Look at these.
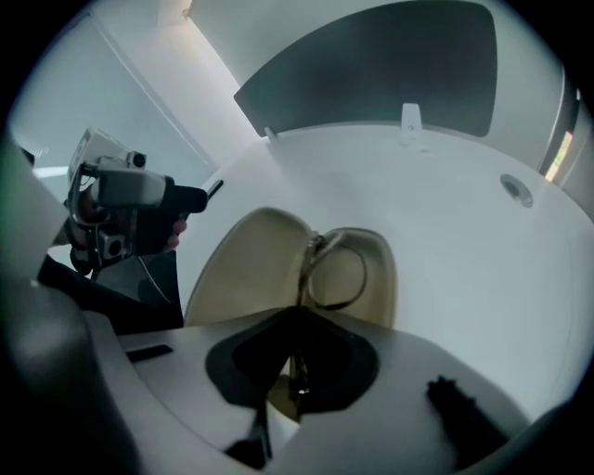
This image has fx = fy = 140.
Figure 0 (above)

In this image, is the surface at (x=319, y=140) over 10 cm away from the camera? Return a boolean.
True
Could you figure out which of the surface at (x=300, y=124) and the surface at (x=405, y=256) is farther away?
That would be the surface at (x=300, y=124).
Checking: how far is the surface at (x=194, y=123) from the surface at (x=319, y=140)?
Approximately 75.7 cm.
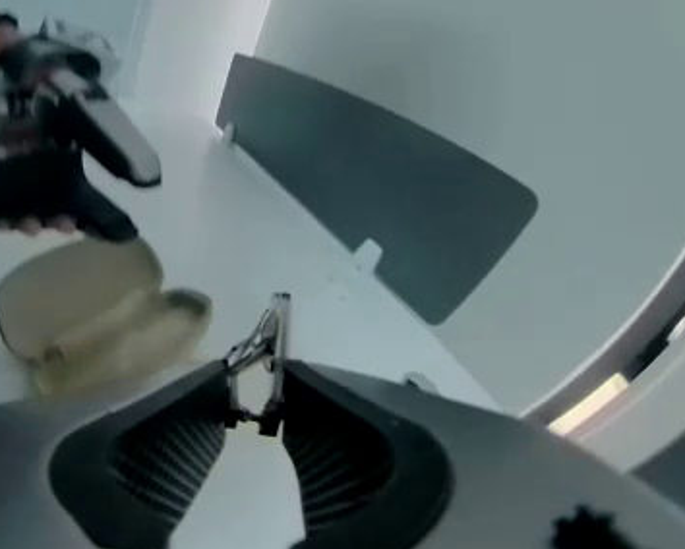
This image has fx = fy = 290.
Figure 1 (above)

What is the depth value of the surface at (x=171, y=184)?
Estimated at 43.5 cm.
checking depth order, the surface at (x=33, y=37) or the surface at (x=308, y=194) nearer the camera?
The surface at (x=33, y=37) is the nearer one.
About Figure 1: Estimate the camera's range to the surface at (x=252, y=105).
Roughly 62.0 cm from the viewpoint.
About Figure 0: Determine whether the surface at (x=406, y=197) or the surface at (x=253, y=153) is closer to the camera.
The surface at (x=406, y=197) is the nearer one.
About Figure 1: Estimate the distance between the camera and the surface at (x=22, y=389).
Its depth is about 14.1 cm.
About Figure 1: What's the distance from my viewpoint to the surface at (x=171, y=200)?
The camera is 40.6 cm from the surface at (x=171, y=200).
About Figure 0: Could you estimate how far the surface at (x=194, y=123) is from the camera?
Somewhere near 53.6 cm.
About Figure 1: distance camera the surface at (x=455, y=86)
It's roughly 52.7 cm from the lens.
